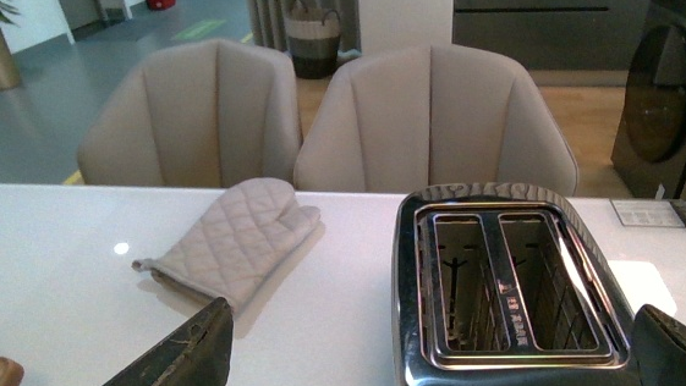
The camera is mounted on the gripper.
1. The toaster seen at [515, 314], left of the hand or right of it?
right
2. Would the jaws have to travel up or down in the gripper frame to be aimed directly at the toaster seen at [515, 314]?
down
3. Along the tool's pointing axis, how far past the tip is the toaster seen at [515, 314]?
roughly 0.162 m
